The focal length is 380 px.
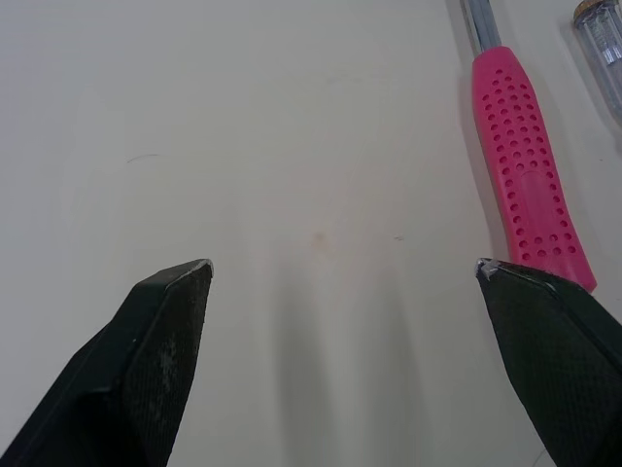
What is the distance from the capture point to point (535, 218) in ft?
0.456

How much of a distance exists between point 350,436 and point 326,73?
0.530ft

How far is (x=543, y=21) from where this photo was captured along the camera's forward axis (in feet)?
0.569

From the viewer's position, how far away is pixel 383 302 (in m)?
0.151

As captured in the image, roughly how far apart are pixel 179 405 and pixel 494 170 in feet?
0.459

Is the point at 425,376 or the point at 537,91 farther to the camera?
the point at 537,91

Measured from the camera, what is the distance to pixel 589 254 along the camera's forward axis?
14.3 cm

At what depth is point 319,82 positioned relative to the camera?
0.188m

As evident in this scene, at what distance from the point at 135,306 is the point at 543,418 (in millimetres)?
80

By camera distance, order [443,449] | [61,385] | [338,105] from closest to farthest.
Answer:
[61,385] < [443,449] < [338,105]

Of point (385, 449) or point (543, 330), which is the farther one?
point (385, 449)

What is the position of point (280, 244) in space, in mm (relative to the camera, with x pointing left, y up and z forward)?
(14, -4, 167)

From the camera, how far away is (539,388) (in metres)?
0.074

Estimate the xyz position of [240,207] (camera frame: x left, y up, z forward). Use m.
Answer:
(0.033, 0.012, 0.176)

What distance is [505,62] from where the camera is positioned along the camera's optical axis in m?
0.159

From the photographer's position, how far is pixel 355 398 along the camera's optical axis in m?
0.143

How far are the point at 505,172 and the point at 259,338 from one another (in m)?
0.118
